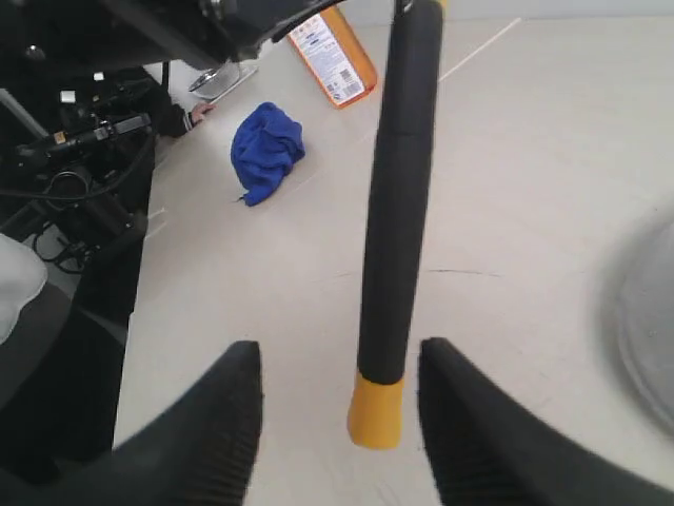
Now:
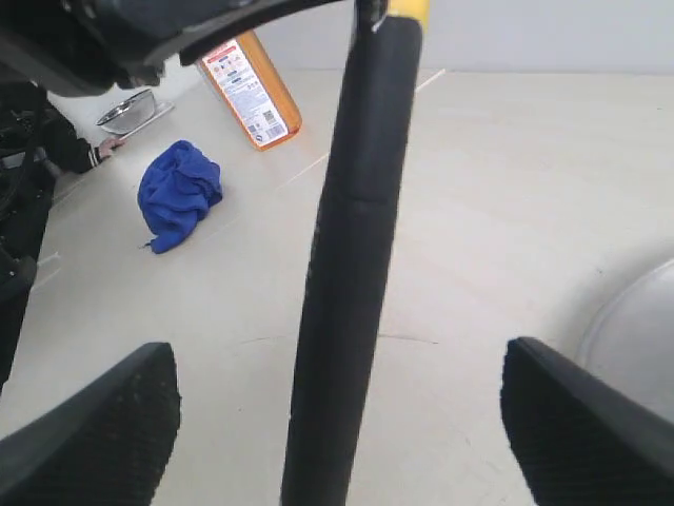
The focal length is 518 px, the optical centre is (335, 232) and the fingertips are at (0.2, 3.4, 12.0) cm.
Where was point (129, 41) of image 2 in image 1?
[242, 33]
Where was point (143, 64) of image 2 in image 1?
[250, 47]
